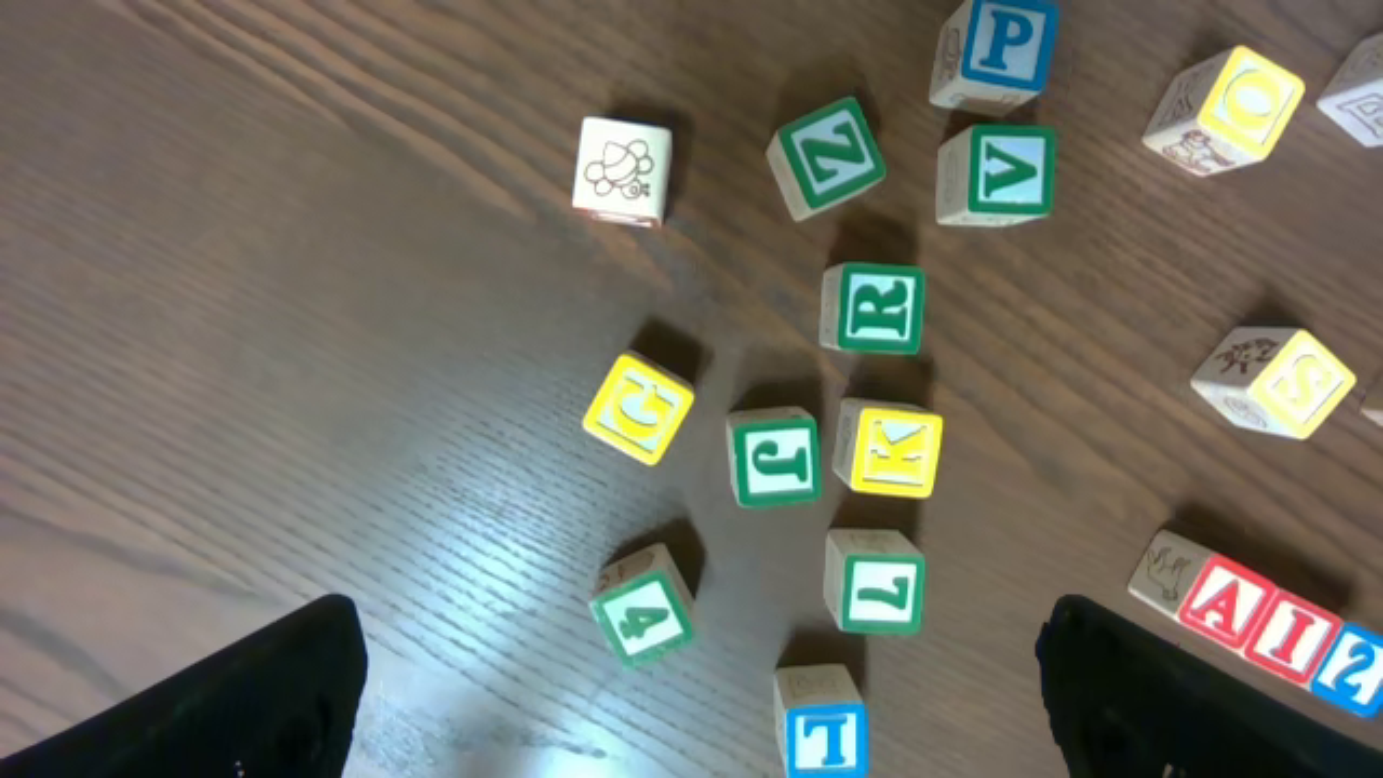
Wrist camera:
Input: To pick up the yellow cube at <640, 407>, how wide is it across?
[A] 3.0 cm [B] 7.8 cm [C] 4.9 cm [D] 12.6 cm
Output: A
